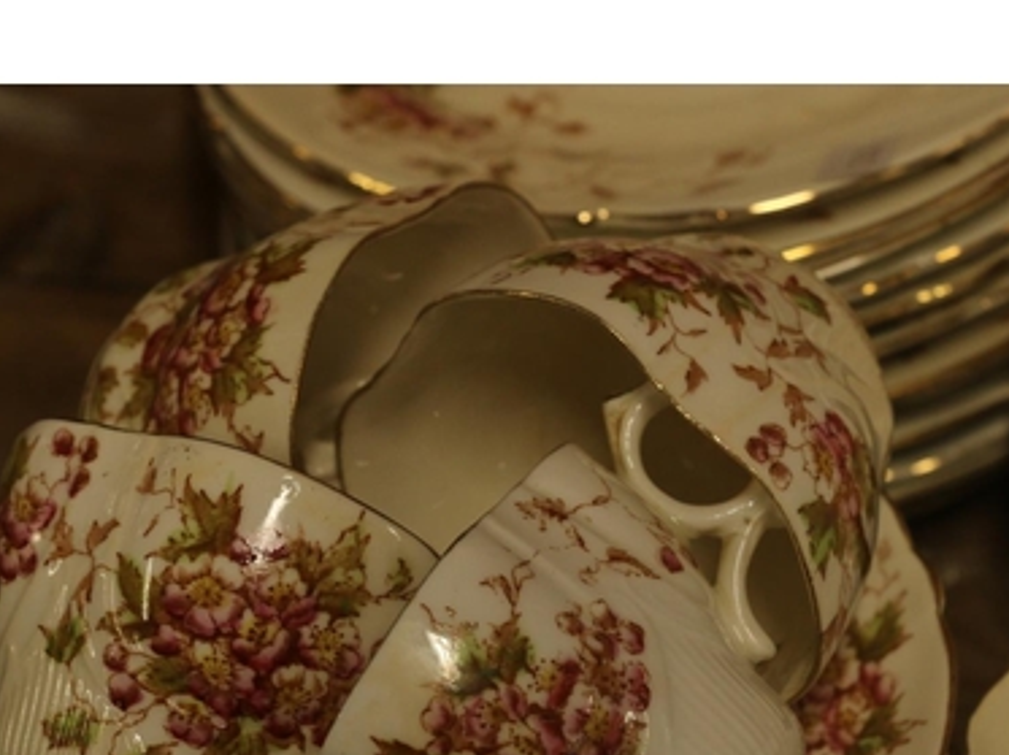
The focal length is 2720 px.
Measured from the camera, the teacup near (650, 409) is 43.2 cm away.
